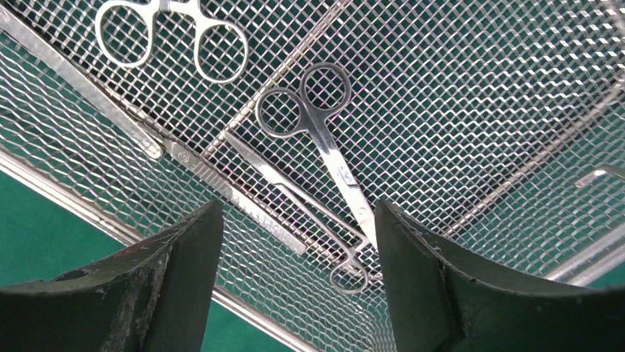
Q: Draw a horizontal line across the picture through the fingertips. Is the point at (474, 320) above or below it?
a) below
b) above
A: a)
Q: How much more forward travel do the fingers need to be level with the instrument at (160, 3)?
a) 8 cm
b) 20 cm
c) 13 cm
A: a)
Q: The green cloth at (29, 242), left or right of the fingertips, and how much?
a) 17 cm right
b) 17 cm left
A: b)
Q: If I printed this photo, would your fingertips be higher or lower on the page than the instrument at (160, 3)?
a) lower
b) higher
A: a)
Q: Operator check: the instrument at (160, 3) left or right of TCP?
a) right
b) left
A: b)
